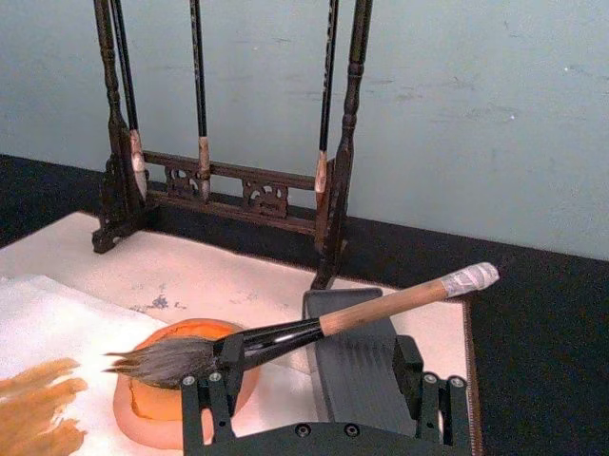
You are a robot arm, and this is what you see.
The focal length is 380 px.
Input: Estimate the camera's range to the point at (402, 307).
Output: Roughly 0.237m.
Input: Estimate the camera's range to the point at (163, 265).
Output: Roughly 0.399m.
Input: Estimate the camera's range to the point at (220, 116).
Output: Roughly 0.534m.
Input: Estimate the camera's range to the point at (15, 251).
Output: Roughly 0.415m.
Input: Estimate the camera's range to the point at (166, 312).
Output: Roughly 0.335m.
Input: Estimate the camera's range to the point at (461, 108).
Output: Roughly 0.430m.
